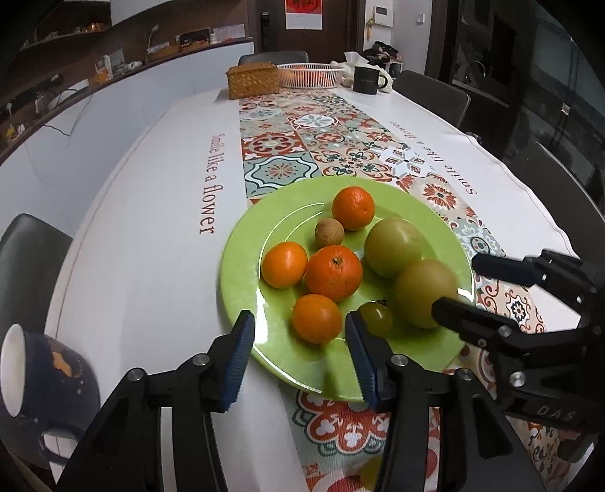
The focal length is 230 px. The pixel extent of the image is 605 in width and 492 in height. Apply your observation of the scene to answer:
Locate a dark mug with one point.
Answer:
(42, 374)

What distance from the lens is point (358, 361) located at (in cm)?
9.0

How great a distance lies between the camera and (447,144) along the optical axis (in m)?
0.388

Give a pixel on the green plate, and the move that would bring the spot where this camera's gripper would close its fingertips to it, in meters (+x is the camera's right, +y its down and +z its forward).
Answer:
(242,261), offset (-0.045, -0.032, 0.050)

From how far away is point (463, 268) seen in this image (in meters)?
0.172

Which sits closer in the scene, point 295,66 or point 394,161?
point 394,161

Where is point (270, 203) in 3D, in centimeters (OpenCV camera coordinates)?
(-2.9, -5.2, 22.0)

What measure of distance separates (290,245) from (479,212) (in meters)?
0.276

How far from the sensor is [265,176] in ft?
0.935

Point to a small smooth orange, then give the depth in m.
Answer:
(317,318), 0.139 m

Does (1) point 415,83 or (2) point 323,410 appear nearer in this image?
(2) point 323,410

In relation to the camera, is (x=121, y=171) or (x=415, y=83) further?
(x=415, y=83)

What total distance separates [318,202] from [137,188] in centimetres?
29.0

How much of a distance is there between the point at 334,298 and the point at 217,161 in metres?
0.280

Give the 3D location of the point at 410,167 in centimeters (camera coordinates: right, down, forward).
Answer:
(16.6, -13.5, 30.5)

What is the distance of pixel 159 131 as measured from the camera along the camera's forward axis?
0.455m

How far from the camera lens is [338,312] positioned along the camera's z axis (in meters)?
0.144

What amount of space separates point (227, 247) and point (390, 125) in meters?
0.444

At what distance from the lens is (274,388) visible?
0.139 m

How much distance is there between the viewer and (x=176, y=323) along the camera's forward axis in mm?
167
